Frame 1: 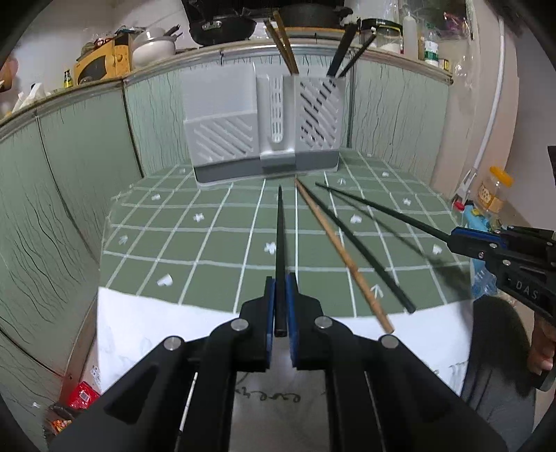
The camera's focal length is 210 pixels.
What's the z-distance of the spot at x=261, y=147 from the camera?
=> Approx. 12 in.
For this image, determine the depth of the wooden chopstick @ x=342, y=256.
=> Approx. 8 in.
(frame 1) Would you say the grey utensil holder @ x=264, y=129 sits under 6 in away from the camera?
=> Nope.
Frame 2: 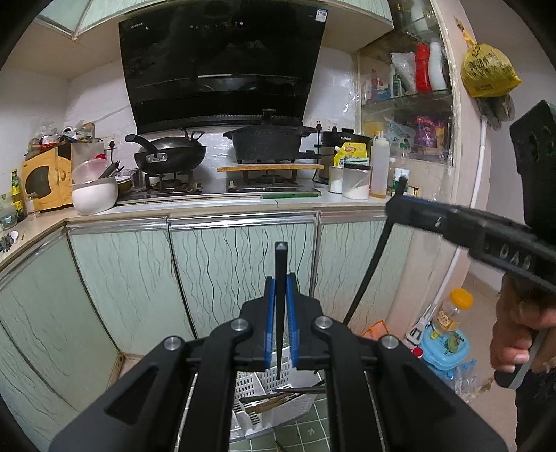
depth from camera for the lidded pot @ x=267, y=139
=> Approx. 29 in.
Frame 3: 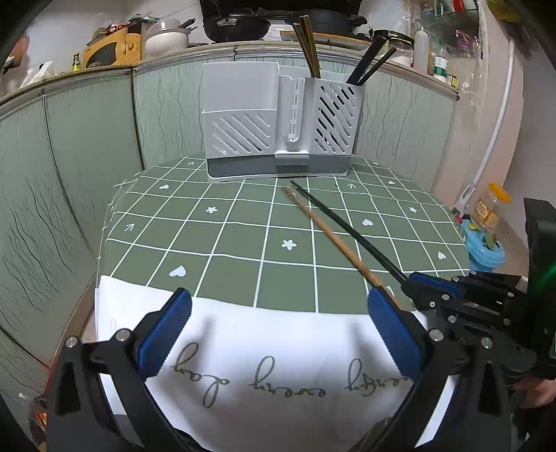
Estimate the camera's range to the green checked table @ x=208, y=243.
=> Approx. 8 in.
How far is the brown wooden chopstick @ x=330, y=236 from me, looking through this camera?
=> Approx. 9 in.
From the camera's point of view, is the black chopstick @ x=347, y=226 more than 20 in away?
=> Nope.
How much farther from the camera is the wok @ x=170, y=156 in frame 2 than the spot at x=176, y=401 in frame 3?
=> 23 in.
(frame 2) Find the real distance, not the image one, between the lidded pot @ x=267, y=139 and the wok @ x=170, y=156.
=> Approx. 14 in.
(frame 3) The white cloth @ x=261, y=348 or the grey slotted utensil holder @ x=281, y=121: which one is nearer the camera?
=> The white cloth.
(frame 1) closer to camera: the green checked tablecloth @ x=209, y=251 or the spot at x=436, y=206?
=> The green checked tablecloth @ x=209, y=251.
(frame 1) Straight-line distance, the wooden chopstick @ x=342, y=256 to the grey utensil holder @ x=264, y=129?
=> Approx. 8 in.
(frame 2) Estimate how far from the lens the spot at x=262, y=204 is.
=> Approx. 24 in.
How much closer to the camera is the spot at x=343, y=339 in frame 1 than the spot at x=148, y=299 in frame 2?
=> 22 in.
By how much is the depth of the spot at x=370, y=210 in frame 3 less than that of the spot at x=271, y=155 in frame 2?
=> 19 in.
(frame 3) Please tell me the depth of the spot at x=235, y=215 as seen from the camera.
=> Approx. 10 in.
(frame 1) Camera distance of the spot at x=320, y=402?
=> Approx. 4 in.
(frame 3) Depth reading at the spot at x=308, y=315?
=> Approx. 6 in.
